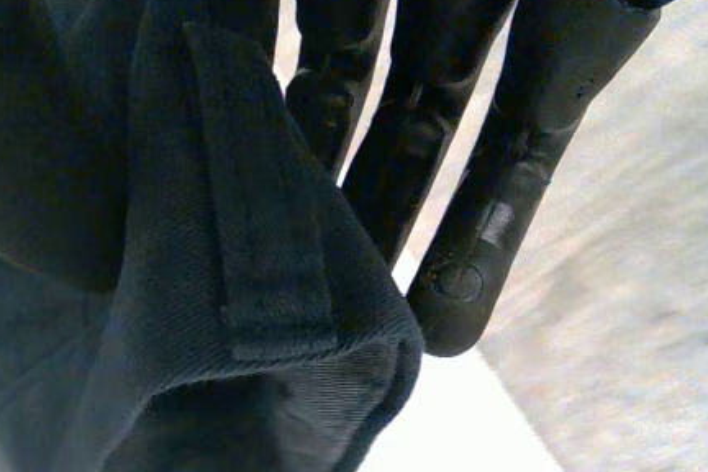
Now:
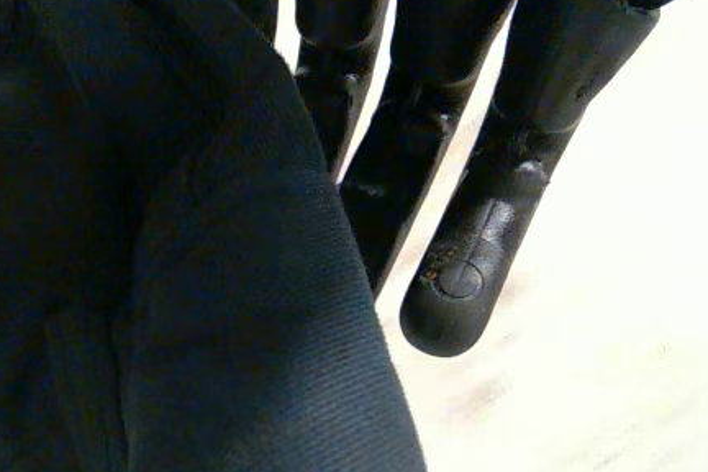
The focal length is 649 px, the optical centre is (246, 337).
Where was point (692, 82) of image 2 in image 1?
out of view
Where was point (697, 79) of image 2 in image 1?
out of view
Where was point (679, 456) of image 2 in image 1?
out of view
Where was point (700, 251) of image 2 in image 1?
out of view
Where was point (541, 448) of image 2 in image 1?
out of view
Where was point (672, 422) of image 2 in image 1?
out of view
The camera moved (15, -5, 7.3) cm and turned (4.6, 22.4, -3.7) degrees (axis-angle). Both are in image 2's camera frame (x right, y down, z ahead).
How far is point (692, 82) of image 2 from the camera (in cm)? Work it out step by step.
Same point in image 1: out of view, so can't triangulate
Depth ≈ 50.7 cm
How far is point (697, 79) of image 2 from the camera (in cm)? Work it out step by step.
Same point in image 1: out of view, so can't triangulate
Depth ≈ 50.6 cm
